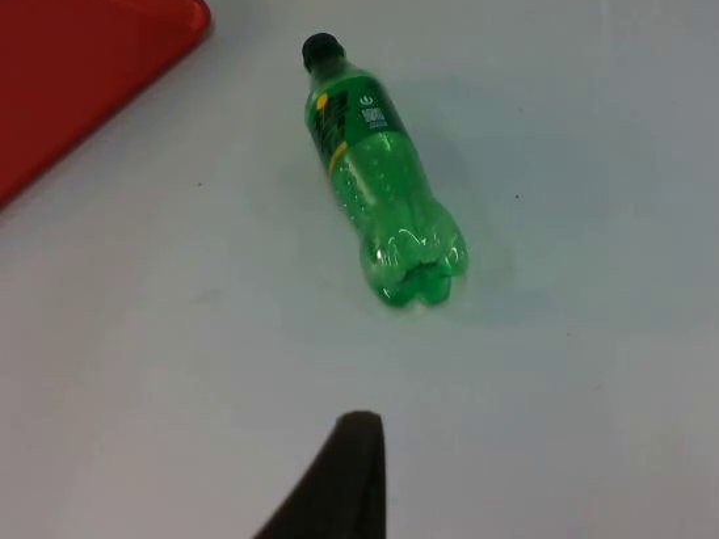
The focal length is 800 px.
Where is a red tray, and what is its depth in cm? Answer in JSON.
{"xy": [97, 20], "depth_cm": 67.8}
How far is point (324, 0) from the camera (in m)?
0.688
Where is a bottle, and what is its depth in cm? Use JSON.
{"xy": [412, 240], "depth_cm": 44.9}
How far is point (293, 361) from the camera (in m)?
0.454
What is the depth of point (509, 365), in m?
0.443
